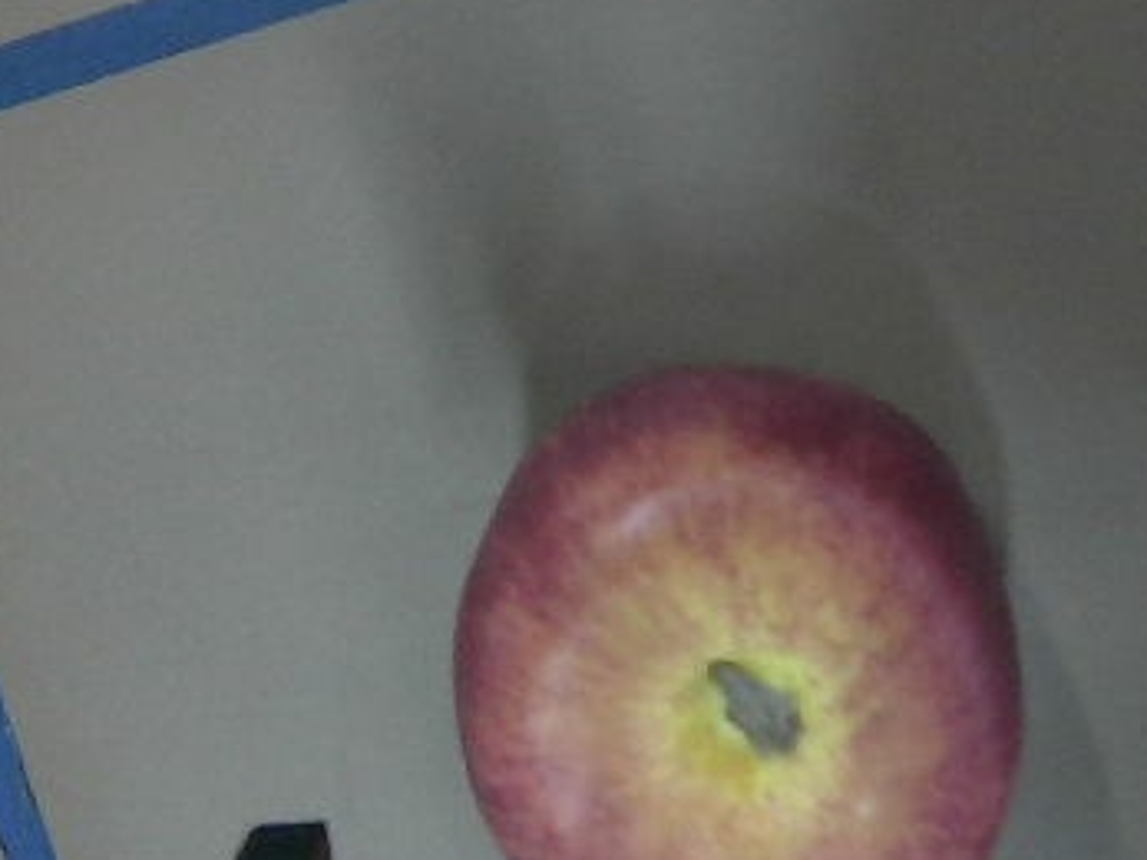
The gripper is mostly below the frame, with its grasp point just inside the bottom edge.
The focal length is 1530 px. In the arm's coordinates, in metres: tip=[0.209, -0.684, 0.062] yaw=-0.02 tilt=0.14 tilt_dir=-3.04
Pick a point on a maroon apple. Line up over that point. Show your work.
Maroon apple: at (742, 709)
Going straight down, the gripper lands at: (805, 744)
Offset right in the picture: about -0.007 m
Offset up in the picture: about 0.005 m
Picture right, in the arm's axes = (cos(yaw), sin(yaw)) = (cos(-0.02), sin(-0.02)) = (1.000, -0.020)
Picture up, in the arm's axes = (-sin(yaw), cos(yaw)) = (0.020, 1.000)
Move = offset right * picture right + offset up * picture up = -0.007 * (1.000, -0.020) + 0.005 * (0.020, 1.000) = (-0.007, 0.005) m
New position = tip + move = (0.209, -0.684) + (-0.007, 0.005) = (0.202, -0.679) m
Distance to move = sqrt((-0.007)^2 + 0.005^2) = 0.009 m
Lined up already (within 0.02 m)? 0.009 < 0.02, so yes
